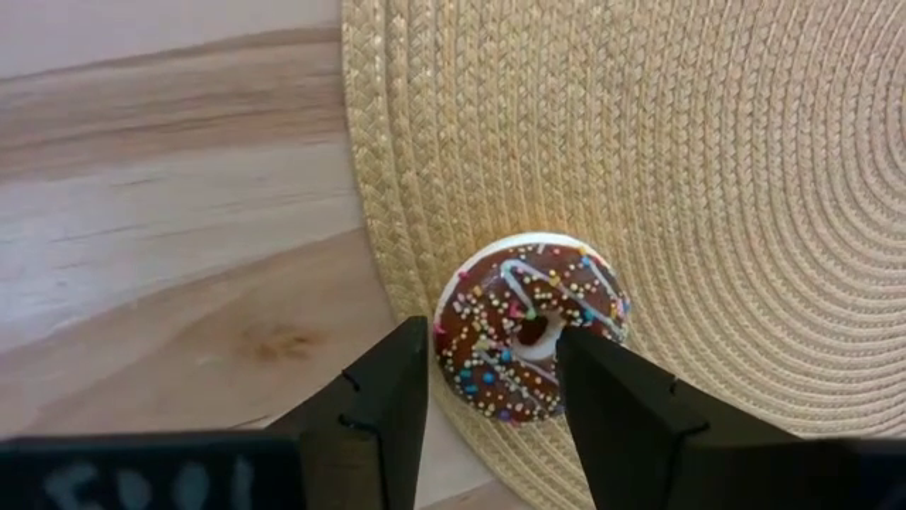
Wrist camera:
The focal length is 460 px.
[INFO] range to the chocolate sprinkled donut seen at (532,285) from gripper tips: 0.02 meters.
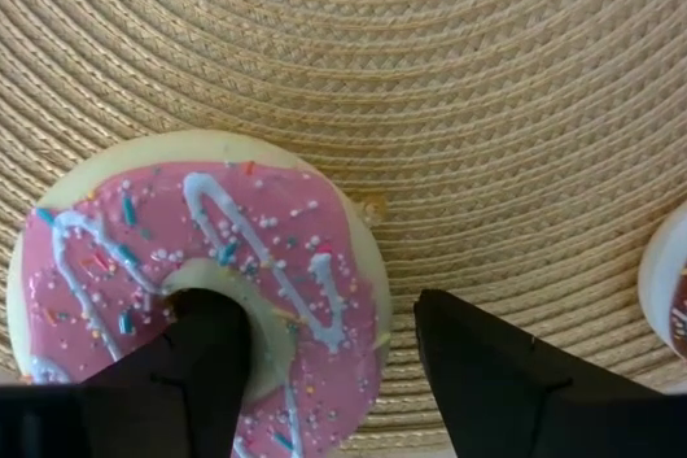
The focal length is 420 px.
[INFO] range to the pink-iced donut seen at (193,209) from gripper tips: 0.05 meters.
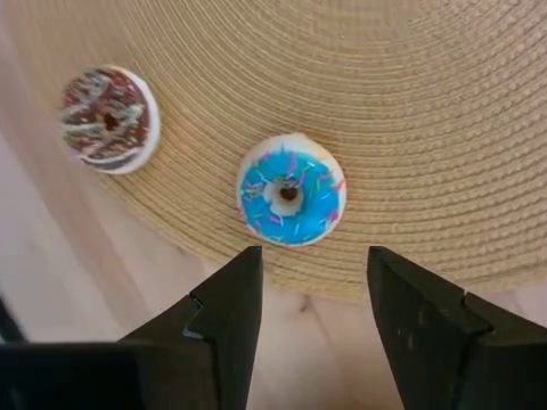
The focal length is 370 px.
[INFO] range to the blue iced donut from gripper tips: 0.06 meters.
